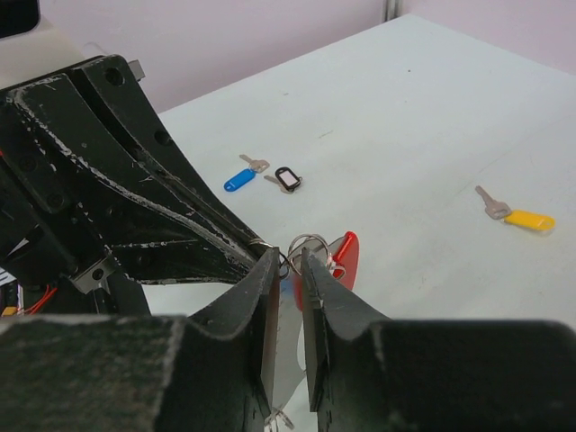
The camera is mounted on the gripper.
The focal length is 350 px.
From the camera's view, is the claim 'the yellow key at <520, 218> is not right of the thin blue-capped key at <247, 175>' mistaken?
yes

If the image were spun half a turn in its own plane, would the thin blue-capped key at <247, 175> lie to the right or left of the yellow key at <520, 218>?
right

